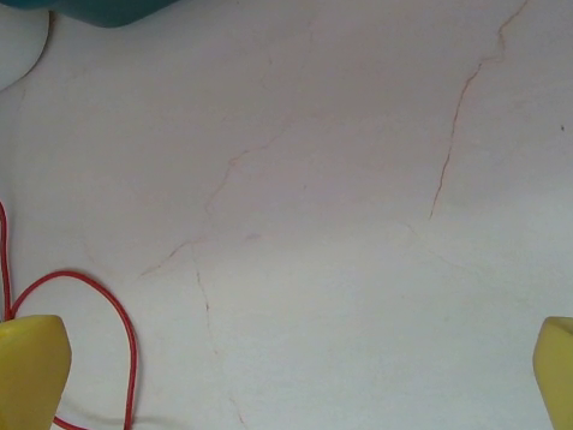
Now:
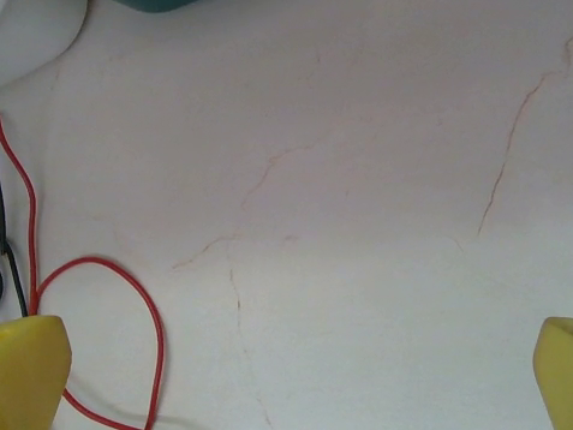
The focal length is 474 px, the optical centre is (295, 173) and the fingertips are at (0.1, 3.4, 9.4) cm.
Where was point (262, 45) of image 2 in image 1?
[217, 51]
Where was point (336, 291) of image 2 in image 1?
[300, 285]
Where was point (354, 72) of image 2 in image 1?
[305, 71]
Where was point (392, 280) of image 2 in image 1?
[352, 270]
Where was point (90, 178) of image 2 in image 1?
[58, 193]
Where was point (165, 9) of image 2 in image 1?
[123, 23]
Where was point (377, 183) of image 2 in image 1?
[332, 176]
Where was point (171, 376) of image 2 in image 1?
[145, 381]
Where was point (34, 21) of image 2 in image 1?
out of view
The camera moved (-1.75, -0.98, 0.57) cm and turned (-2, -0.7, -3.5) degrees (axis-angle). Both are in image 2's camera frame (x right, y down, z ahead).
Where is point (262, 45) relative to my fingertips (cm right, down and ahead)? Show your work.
Match in image 1: (217, 51)
Lens distortion: small
Without the rotation = (217, 51) rotated by (2, 0.7, 3.5) degrees = (230, 29)
Parallax in x = 230 - 262 = -32 px
Pixels from centre = 230 - 295 = -65 px
Depth = (focal length * move right - pixels from centre * move ahead) / parallax = (474 * (-1.75) - (-65) * 0.57) / (-32) = (-829.5 - (-37.05)) / (-32) = -792.45 / (-32) = 24.8 cm
Right of the camera = (x - centre x) * depth / focal length = (262 - 295) * 24.8 / 474 = -1.7 cm
Down from the camera = (y - centre y) * depth / focal length = (45 - 173) * 24.8 / 474 = -6.7 cm
From the fingertips = (right, down, depth) - fingertips = (-1.7, -6.7, 24.8) - (0.1, 3.4, 9.4) = (-1.8, -10.1, 15.4) cm
Would the fingertips close on that exact spot? no
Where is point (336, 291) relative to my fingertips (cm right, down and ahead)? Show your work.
Match in image 1: (300, 285)
Lens distortion: small
Without the rotation = (300, 285) rotated by (2, 0.7, 3.5) degrees = (299, 268)
Parallax in x = 299 - 336 = -37 px
Pixels from centre = 299 - 295 = 4 px
Depth = (focal length * move right - pixels from centre * move ahead) / parallax = (474 * (-1.75) - 4 * 0.57) / (-37) = (-829.5 - 2.28) / (-37) = -831.78 / (-37) = 22.5 cm
Right of the camera = (x - centre x) * depth / focal length = (336 - 295) * 22.5 / 474 = 1.9 cm
Down from the camera = (y - centre y) * depth / focal length = (291 - 173) * 22.5 / 474 = 5.6 cm
From the fingertips = (right, down, depth) - fingertips = (1.9, 5.6, 22.5) - (0.1, 3.4, 9.4) = (1.8, 2.2, 13.1) cm
Would the fingertips close on that exact spot? no
